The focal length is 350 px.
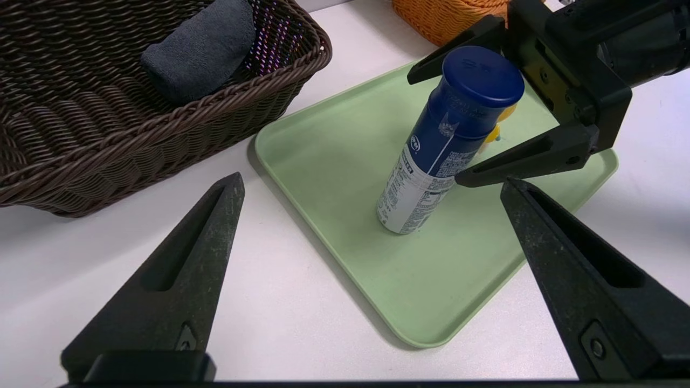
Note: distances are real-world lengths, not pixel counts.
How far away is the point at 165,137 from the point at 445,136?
19.0cm

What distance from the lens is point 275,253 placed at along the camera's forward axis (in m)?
0.308

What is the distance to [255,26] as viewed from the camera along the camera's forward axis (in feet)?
1.207

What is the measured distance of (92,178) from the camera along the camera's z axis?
9.69 inches

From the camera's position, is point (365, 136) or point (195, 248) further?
point (365, 136)

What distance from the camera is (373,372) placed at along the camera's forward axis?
0.270 metres

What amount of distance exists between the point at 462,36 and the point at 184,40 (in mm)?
242

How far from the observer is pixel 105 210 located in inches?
11.97

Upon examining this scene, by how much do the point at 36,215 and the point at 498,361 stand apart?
409 millimetres

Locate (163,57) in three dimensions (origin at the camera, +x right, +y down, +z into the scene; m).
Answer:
(-0.162, -0.124, 0.309)

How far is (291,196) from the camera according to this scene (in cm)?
32.8

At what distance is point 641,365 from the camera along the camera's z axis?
64 mm

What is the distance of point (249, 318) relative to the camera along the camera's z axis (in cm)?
27.6

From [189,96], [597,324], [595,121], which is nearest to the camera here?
[597,324]

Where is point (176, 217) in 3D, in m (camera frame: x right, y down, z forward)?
(-0.151, 0.019, 0.311)

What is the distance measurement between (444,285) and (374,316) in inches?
2.84

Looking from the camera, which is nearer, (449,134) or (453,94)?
(453,94)

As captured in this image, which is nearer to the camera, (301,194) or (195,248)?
(195,248)

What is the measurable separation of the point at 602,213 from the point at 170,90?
477 mm

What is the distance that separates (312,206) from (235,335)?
0.428 feet

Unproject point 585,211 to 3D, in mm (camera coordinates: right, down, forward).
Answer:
(273, 17, 390)

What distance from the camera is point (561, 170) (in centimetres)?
19.7

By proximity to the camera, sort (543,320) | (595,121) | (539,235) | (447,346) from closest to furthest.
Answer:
(539,235), (595,121), (447,346), (543,320)
